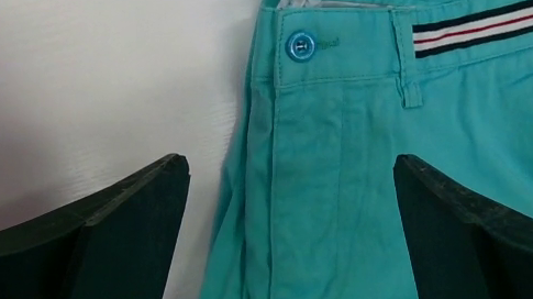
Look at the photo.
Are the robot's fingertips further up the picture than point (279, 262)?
Yes

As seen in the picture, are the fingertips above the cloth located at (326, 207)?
Yes

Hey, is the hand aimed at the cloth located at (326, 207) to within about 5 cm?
No

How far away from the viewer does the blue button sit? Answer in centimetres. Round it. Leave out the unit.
21

